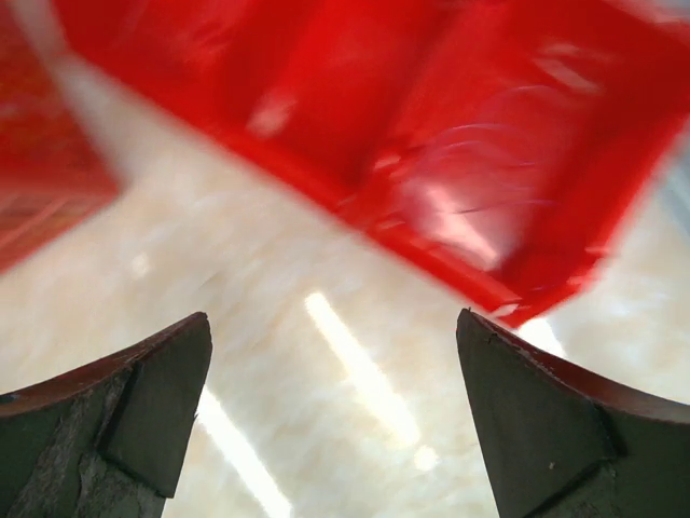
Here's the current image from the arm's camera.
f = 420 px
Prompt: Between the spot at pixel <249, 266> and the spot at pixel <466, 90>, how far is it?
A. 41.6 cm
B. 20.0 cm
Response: B

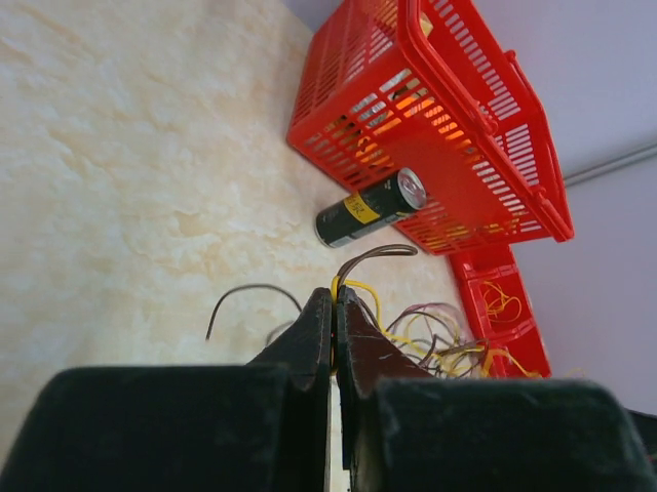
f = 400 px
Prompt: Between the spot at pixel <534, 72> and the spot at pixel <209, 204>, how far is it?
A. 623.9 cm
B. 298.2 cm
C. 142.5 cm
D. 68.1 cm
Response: D

